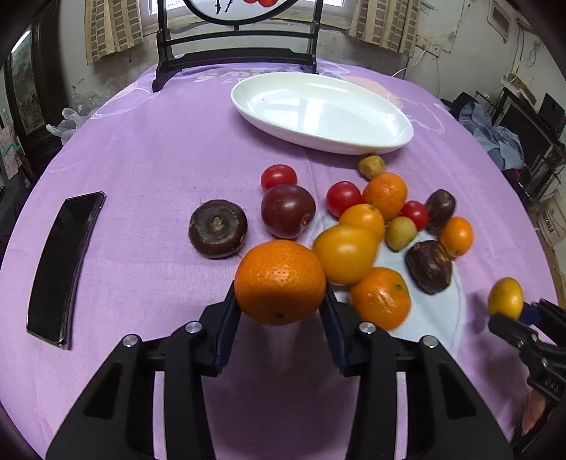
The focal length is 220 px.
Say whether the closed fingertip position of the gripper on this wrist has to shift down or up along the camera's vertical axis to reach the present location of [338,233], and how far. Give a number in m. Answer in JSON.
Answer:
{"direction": "up", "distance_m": 0.035}

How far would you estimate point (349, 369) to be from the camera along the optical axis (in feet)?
0.206

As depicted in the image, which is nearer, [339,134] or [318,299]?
[318,299]

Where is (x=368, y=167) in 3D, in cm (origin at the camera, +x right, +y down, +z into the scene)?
(8.8, -6.5, 19.6)

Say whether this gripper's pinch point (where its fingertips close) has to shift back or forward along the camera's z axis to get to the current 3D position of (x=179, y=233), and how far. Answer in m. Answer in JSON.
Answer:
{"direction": "forward", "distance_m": 0.027}

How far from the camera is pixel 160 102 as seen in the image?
28.6 cm

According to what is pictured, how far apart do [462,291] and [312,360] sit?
0.158m

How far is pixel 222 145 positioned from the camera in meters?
0.221

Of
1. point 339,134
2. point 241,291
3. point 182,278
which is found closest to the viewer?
point 241,291

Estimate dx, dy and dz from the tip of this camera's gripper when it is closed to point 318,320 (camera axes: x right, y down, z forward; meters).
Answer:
(0.025, 0.022, 0.001)

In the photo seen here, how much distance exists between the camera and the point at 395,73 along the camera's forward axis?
0.762m

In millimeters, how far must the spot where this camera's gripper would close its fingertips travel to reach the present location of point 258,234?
51

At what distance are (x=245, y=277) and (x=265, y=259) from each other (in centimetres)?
1.2

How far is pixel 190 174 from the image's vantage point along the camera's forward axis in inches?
7.58

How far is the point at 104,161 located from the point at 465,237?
1.333 ft

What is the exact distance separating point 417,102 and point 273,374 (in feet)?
1.972

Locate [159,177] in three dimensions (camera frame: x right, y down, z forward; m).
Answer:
(-0.121, -0.056, 0.189)

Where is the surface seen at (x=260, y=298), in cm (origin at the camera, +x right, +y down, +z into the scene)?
(-0.8, 2.9, 9.2)

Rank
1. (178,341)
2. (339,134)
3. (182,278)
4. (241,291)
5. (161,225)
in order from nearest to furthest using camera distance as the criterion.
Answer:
(178,341), (241,291), (182,278), (161,225), (339,134)

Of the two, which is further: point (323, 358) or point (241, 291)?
point (323, 358)

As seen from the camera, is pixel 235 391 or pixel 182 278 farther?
pixel 182 278

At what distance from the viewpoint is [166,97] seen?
0.299 m

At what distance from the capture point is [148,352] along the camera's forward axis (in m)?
0.065

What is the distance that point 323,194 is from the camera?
0.625 ft

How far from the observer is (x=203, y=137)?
0.228 metres

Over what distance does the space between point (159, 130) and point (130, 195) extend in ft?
0.387

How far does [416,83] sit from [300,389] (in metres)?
1.447
